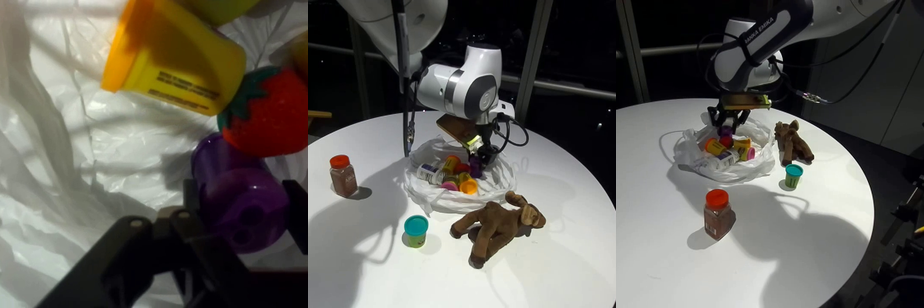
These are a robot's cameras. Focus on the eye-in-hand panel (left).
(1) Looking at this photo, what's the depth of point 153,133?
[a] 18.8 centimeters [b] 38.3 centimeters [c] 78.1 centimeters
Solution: a
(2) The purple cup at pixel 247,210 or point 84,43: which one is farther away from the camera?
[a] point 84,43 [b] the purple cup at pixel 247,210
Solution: a
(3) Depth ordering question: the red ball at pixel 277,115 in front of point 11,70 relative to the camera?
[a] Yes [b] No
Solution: a
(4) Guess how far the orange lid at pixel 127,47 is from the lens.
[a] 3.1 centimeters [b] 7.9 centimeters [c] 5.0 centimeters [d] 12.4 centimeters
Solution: d
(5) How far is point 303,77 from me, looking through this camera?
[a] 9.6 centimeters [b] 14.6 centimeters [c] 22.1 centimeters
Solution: b
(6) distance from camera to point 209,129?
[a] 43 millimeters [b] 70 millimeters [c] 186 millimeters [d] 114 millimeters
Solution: c
